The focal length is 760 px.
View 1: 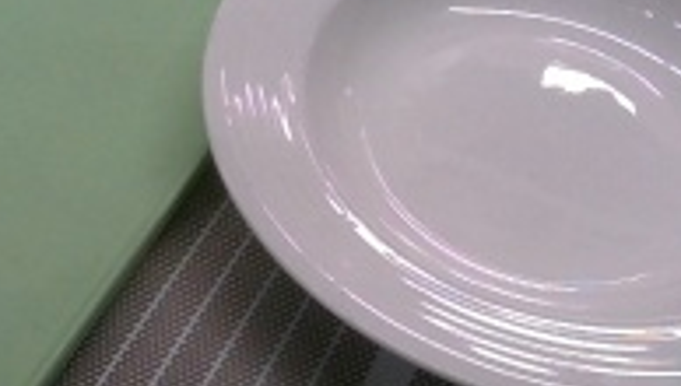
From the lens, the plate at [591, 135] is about 261 mm away.
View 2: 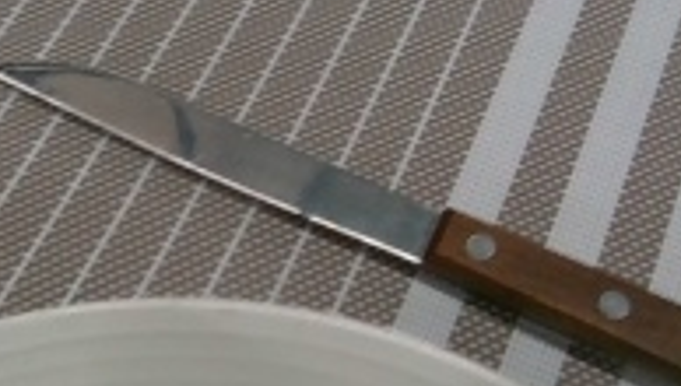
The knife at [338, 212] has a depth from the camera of 167 mm.
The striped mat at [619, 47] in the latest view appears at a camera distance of 198 mm.
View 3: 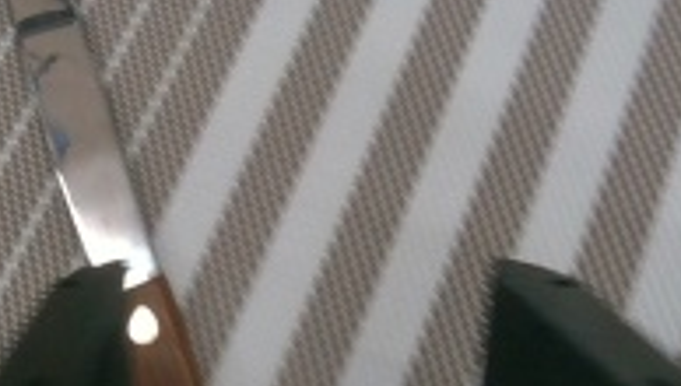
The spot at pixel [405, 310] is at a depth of 149 mm.
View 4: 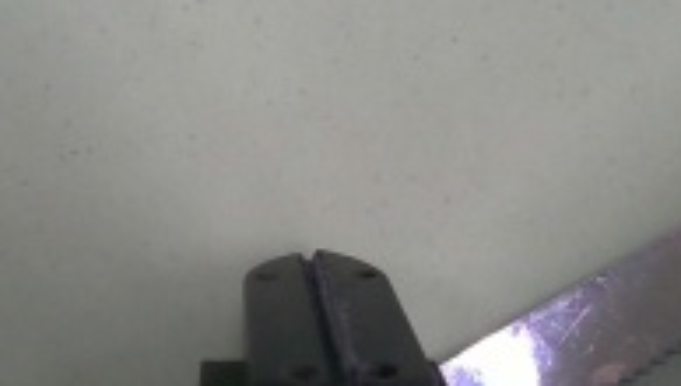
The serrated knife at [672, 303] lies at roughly 116 mm from the camera.
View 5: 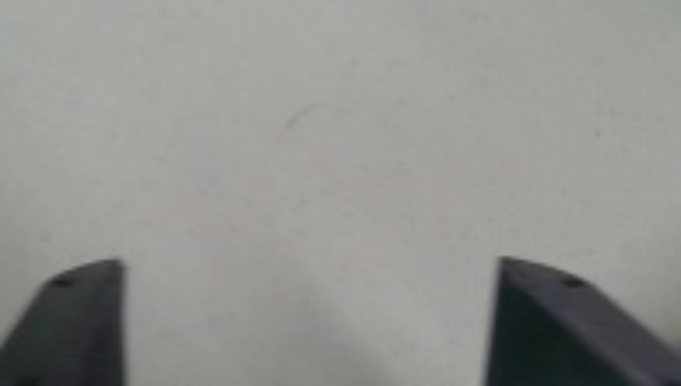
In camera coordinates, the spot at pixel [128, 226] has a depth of 156 mm.
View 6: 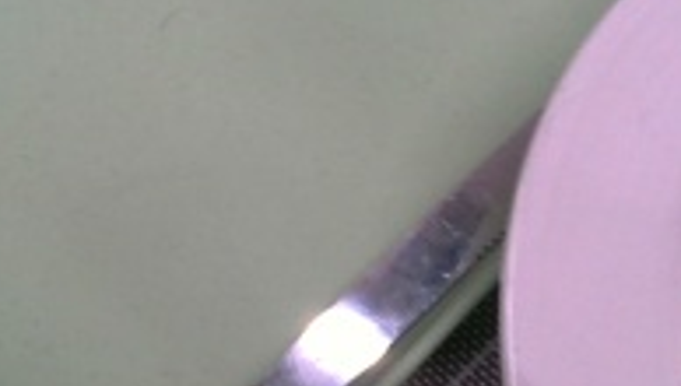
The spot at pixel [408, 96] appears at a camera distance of 186 mm.
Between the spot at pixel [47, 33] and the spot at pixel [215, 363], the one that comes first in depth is the spot at pixel [215, 363].
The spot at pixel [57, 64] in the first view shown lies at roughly 265 mm from the camera.
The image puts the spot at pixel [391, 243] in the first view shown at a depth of 205 mm.
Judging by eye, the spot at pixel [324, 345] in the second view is 118 mm from the camera.
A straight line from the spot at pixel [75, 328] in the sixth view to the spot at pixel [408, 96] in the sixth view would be 93 mm long.
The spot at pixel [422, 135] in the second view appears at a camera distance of 181 mm.
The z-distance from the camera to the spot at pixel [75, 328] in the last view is 158 mm.
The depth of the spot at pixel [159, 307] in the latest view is 162 mm.
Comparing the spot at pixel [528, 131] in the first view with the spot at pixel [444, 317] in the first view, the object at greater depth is the spot at pixel [528, 131] in the first view.
